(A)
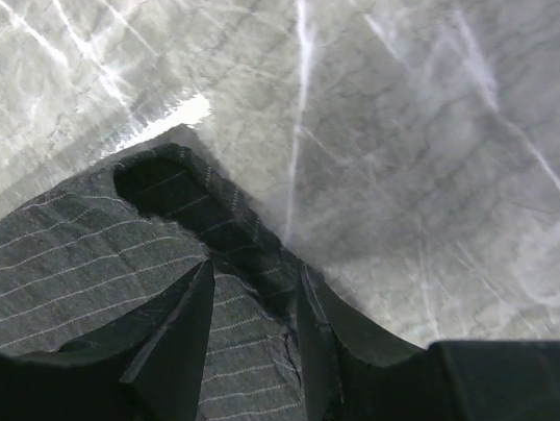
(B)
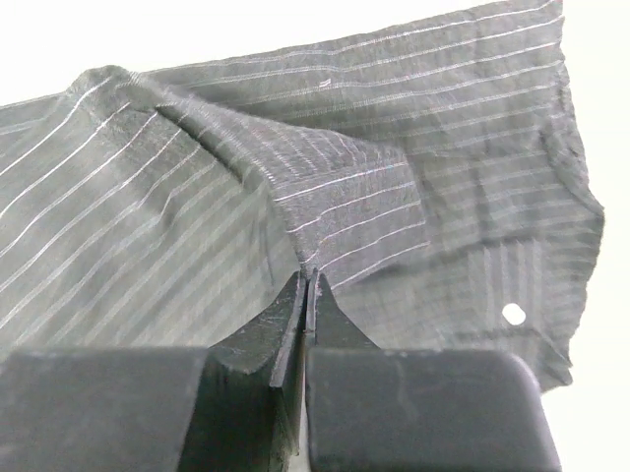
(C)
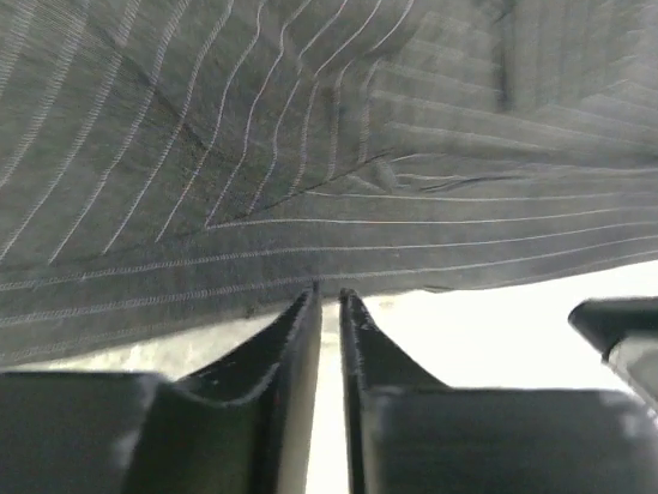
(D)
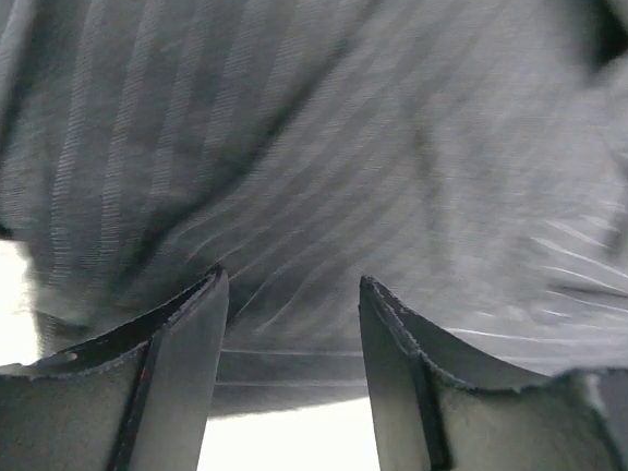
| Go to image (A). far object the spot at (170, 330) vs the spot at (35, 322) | spot at (35, 322) |
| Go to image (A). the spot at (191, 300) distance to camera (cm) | 10.8 |
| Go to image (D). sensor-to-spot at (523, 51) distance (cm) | 15.3 |
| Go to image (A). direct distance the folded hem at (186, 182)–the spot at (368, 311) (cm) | 8.6 |
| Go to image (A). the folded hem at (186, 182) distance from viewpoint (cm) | 14.7 |
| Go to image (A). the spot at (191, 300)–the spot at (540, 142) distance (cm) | 11.8 |
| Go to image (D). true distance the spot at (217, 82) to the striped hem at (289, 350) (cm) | 10.8 |
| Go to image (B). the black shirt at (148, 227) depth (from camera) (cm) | 20.7 |
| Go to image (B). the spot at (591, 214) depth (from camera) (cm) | 28.4 |
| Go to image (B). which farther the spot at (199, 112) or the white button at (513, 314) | white button at (513, 314) |
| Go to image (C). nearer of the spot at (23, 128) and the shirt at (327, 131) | spot at (23, 128) |
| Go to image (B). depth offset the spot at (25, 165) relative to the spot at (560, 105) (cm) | -7.1 |
